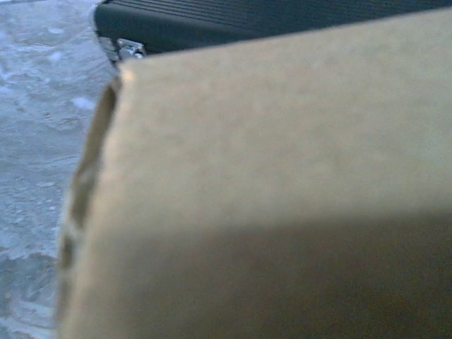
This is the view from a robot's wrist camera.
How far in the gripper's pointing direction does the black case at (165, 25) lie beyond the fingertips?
approximately 0.150 m
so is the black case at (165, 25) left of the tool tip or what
yes
